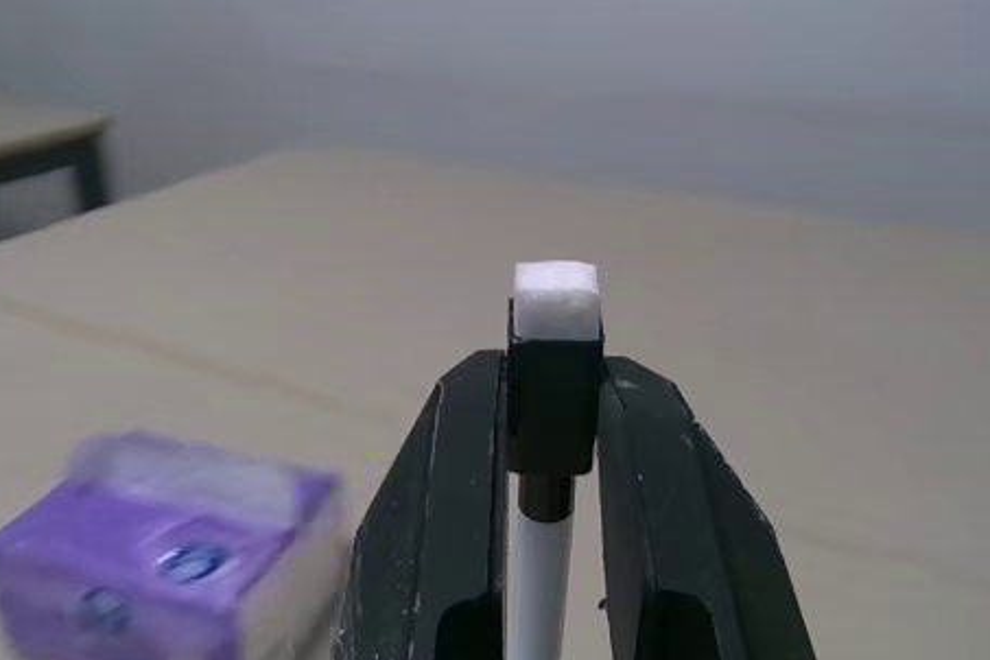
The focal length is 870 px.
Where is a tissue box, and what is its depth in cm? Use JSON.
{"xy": [175, 569], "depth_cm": 33.2}
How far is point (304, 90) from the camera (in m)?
1.587
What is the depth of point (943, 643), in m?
0.375
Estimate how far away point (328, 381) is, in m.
0.615
